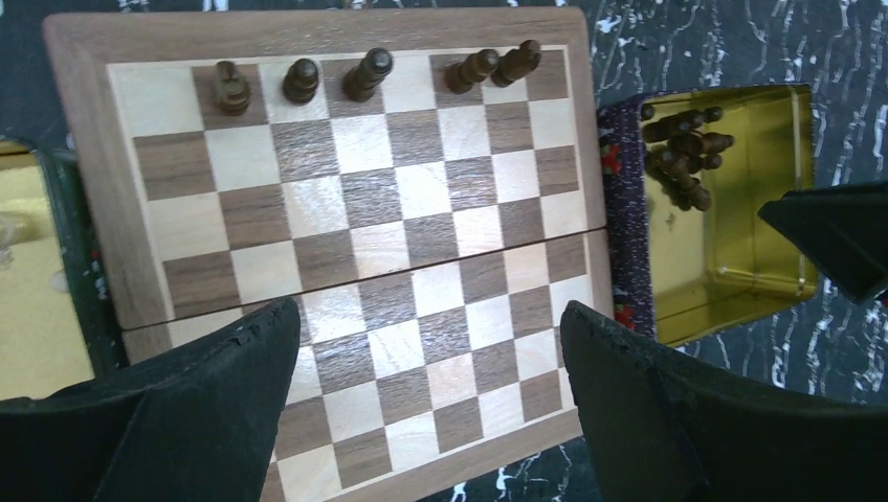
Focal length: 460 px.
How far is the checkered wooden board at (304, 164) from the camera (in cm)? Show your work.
Physical size: about 24.9 cm
Edges: (138, 193), (573, 118)
Size in pixels = sqrt((573 - 138)^2 + (193 - 118)^2) = 441 px
Distance from the camera = focal length * physical size / size in pixels = 460 * 24.9 / 441 = 26.0 cm
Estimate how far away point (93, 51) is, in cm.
19.9
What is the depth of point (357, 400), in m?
0.26
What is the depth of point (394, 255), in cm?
25.7
